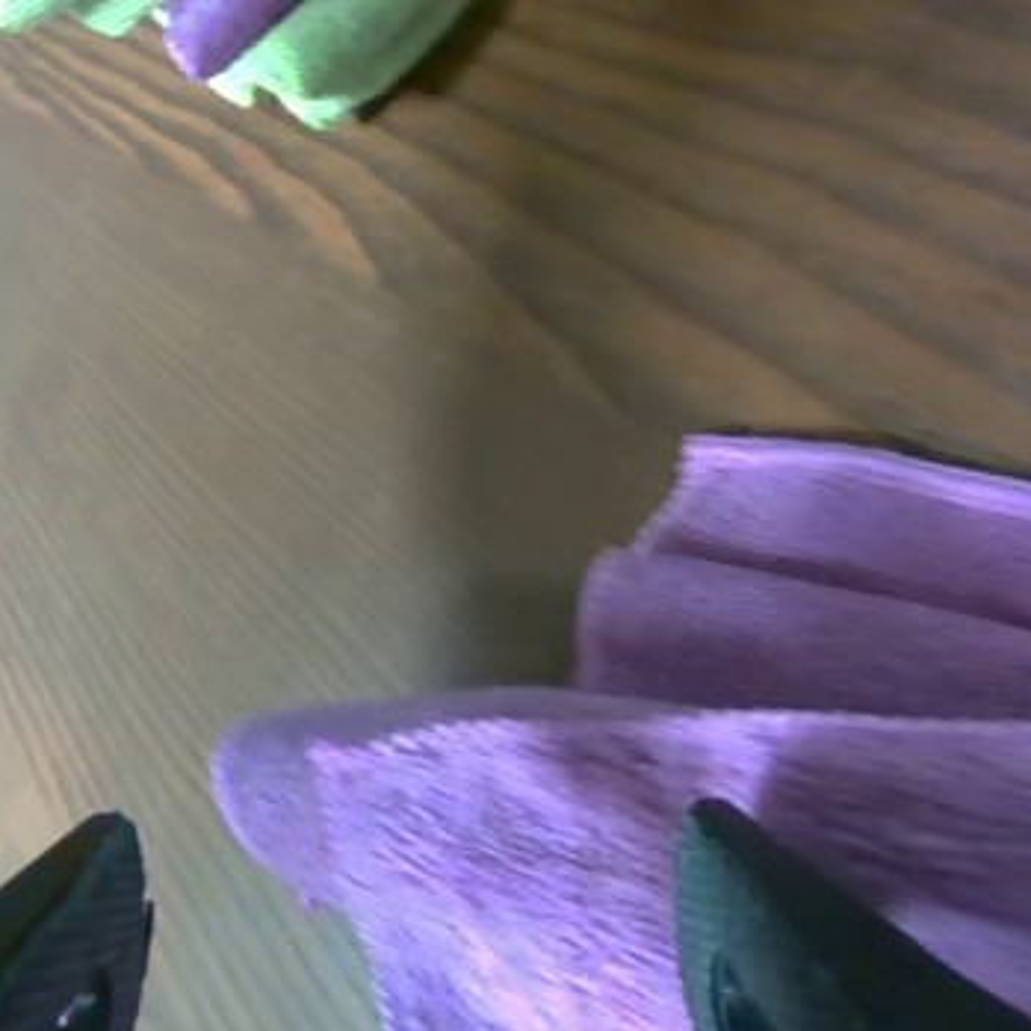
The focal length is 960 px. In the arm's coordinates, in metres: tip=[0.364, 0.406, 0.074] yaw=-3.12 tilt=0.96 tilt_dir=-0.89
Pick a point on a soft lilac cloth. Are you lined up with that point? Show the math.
Soft lilac cloth: at (994, 675)
Where the gripper would land, going straight down: (625, 860)
Error right in the picture ≈ 0.044 m
Error up in the picture ≈ 0.024 m
Picture right, in the arm's axes = (cos(yaw), sin(yaw)) = (cos(-3.12), sin(-3.12)) = (-1.000, -0.022)
Picture up, in the arm's axes = (-sin(yaw), cos(yaw)) = (0.022, -1.000)
Move = error right × picture right + error up × picture up = 0.044 × (-1.000, -0.022) + 0.024 × (0.022, -1.000) = (-0.043, -0.025) m
Goal = tip + move = (0.364, 0.406) + (-0.043, -0.025) = (0.321, 0.381) m
Length of the move = √((-0.043)² + (-0.025)²) = 0.050 m
Lined up (within 0.02 m)? 0.050 ≥ 0.02, so no
